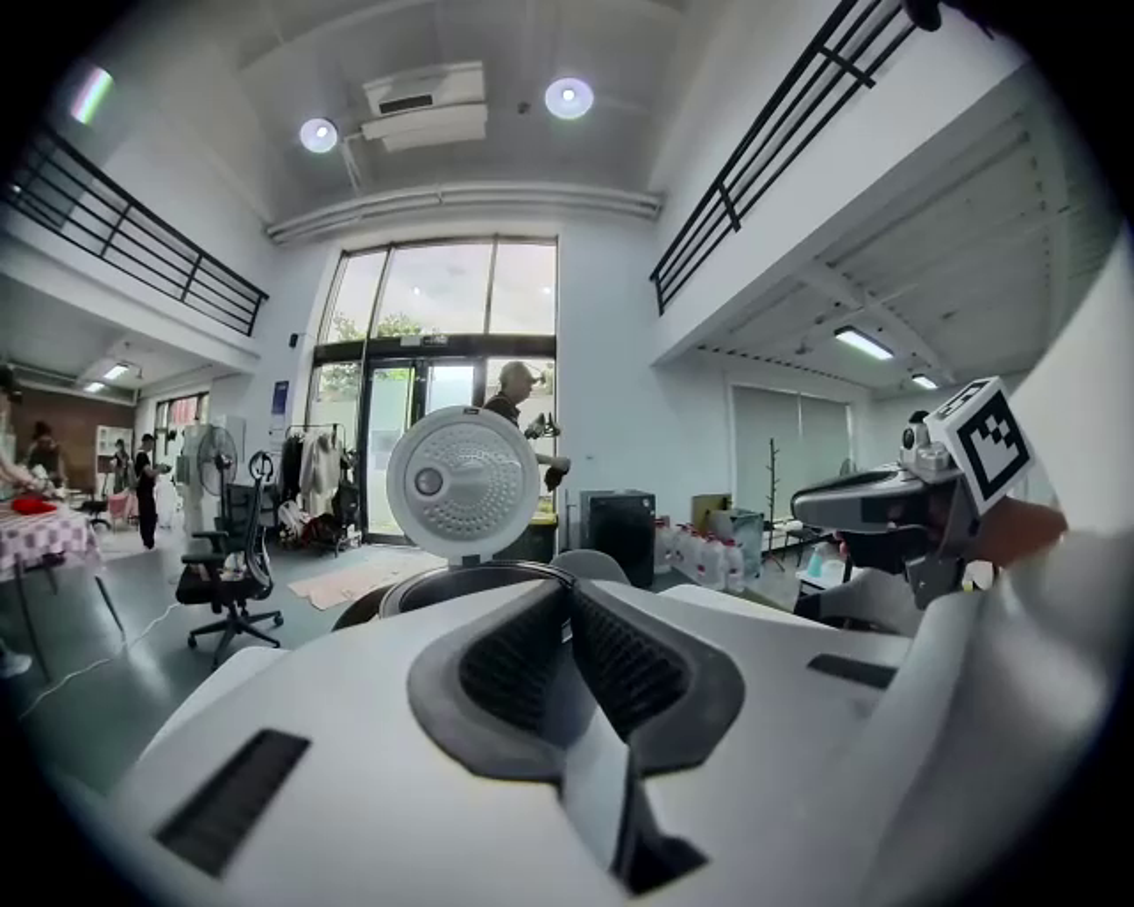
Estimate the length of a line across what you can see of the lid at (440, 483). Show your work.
Physical span ≈ 28.7 cm
Opposite edges: (387, 483), (539, 483)
Span in pixels = 539 − 387 = 152 px
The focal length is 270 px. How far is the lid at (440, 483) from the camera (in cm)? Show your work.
Distance from the camera = focal length × physical span ÷ span in pixels = 270 × 28.7 ÷ 152 = 51.0 cm
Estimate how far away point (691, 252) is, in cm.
254.3
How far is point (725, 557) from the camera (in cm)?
248.9
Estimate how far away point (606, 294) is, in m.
3.572
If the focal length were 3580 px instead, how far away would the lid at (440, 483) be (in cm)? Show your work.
Distance from the camera = focal length × physical span ÷ span in pixels = 3580 × 28.7 ÷ 152 = 676.0 cm
